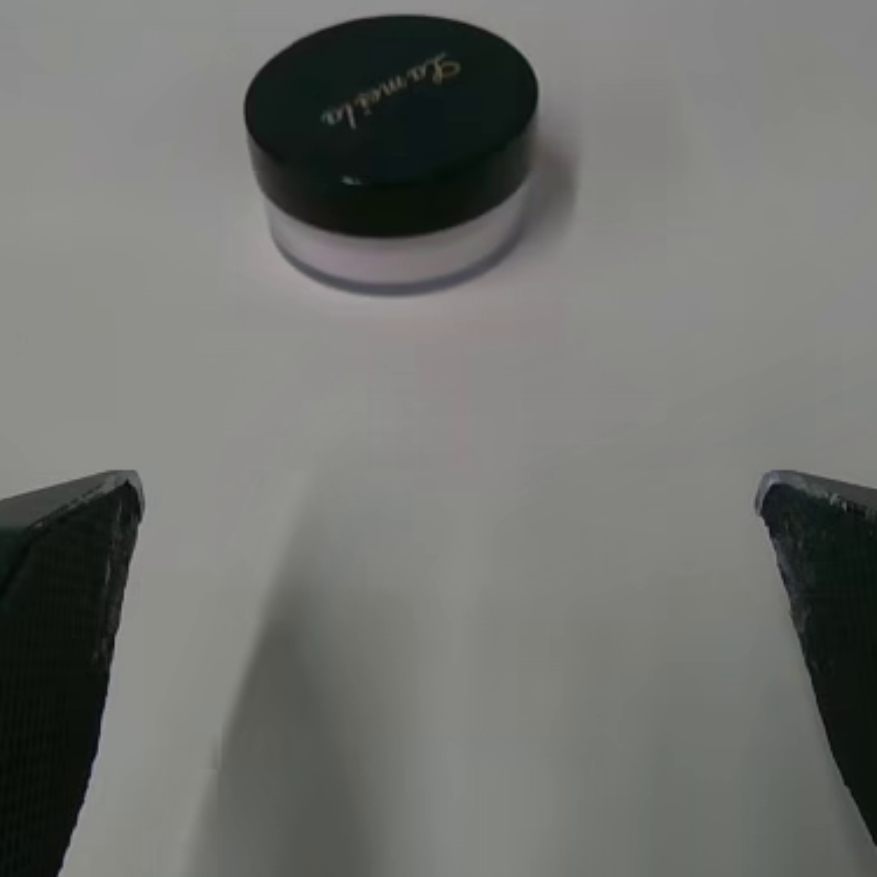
The width of the loose compact is 0.050 m.
In this image, the depth of the loose compact is roughly 0.160 m.
